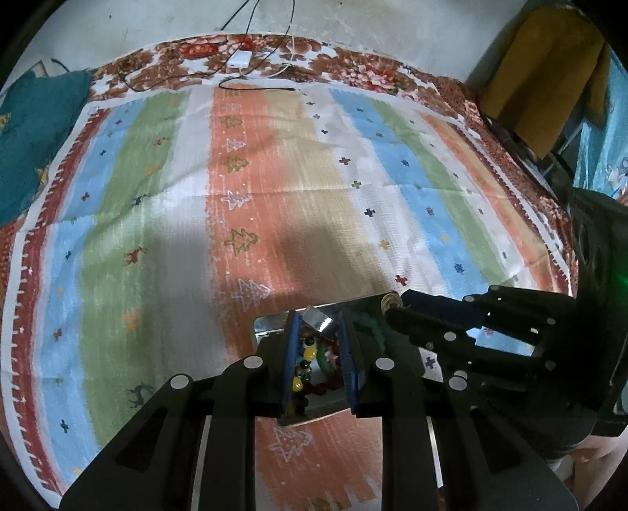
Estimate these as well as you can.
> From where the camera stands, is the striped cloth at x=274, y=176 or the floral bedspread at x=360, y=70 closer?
The striped cloth.
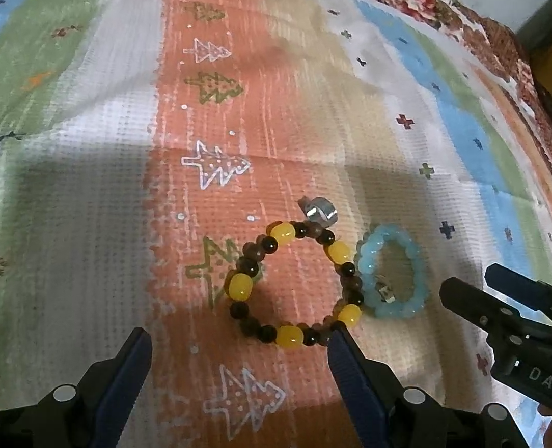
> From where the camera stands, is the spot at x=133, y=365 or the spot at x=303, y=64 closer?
The spot at x=133, y=365.
